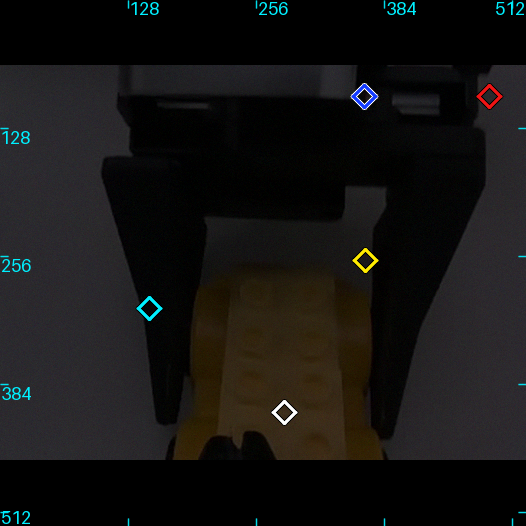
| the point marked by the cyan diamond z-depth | 16 cm |
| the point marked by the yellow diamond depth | 23 cm |
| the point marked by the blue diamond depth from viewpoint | 15 cm |
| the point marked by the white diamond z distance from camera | 15 cm |
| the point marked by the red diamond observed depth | 30 cm |
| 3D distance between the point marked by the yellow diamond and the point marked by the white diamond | 10 cm |
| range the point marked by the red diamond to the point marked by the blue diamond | 18 cm |
